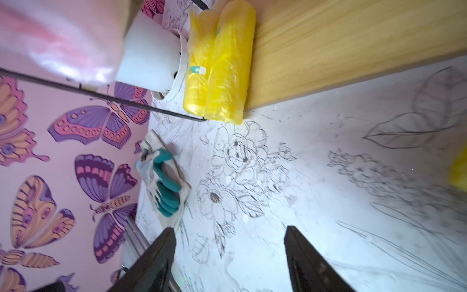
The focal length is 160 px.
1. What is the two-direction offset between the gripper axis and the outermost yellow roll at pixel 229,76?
The in-plane displacement from the gripper axis to the outermost yellow roll at pixel 229,76 amounts to 0.2 cm to the left and 6.7 cm up.
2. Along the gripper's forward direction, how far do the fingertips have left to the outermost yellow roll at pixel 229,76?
The remaining forward travel before the fingers are even with the outermost yellow roll at pixel 229,76 is 14.0 cm.
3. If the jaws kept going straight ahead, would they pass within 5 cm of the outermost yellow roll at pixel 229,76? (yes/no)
no
